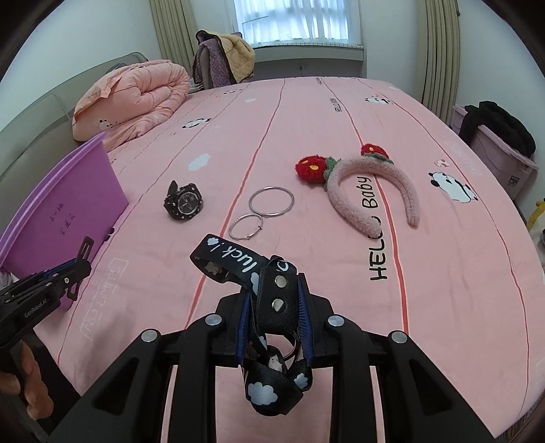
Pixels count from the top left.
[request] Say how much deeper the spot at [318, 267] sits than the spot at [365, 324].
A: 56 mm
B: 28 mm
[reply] A
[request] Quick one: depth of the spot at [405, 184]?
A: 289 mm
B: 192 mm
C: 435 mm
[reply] A
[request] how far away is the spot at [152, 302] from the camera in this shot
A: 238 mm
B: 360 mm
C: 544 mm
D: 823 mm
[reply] A
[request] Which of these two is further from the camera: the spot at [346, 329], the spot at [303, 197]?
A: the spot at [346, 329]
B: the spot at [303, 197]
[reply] B
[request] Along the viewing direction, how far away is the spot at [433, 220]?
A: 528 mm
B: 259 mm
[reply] B
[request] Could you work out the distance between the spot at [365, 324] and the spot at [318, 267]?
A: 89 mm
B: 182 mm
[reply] A
